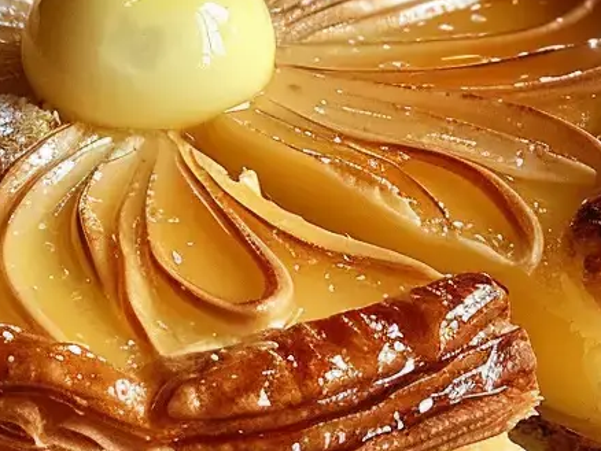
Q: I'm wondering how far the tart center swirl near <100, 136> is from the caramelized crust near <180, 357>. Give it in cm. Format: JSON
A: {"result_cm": 4.8}
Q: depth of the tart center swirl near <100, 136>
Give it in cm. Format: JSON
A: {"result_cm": 37.3}
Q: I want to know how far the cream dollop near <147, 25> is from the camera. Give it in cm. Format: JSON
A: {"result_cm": 36.9}
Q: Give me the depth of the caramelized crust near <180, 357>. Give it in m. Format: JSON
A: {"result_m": 0.334}
